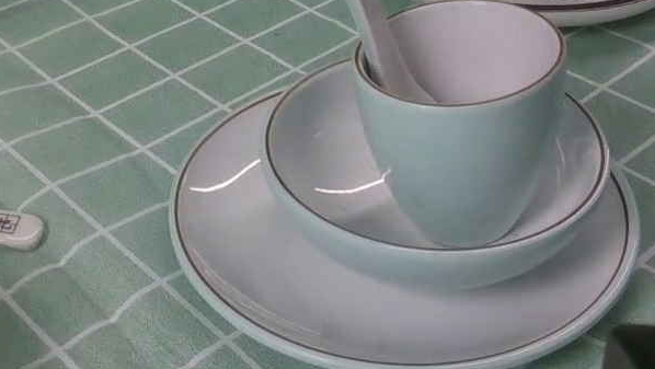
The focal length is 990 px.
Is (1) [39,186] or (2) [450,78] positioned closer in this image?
(2) [450,78]

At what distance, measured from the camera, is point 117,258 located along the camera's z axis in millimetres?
392

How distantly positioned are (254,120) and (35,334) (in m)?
0.133

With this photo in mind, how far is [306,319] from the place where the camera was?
1.162 ft

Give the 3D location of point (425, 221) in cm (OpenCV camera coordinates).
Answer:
(3.7, 1.4, 37.1)

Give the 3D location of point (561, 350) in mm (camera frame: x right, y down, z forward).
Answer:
(82, 59, 356)

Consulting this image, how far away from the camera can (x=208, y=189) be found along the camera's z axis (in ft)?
1.311

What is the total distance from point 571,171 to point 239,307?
0.133 meters

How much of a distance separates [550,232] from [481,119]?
4.4 centimetres

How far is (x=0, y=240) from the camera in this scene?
0.395 m

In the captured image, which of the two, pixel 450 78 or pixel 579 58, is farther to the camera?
pixel 579 58

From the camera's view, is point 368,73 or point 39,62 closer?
point 368,73

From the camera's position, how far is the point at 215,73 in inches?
19.84

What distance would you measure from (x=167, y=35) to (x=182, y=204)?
170 millimetres

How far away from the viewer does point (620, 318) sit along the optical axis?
37.0 cm

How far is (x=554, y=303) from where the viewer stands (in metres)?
0.354

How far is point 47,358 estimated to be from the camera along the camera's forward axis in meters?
0.355

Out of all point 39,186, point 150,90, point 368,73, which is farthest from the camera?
point 150,90

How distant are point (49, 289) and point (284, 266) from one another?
92mm

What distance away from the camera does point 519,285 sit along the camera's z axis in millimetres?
364

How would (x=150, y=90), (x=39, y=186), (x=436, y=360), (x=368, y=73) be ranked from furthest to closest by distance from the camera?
(x=150, y=90), (x=39, y=186), (x=368, y=73), (x=436, y=360)

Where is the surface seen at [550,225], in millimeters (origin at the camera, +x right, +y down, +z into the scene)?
(81, 15, 363)

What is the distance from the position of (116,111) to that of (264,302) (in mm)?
168
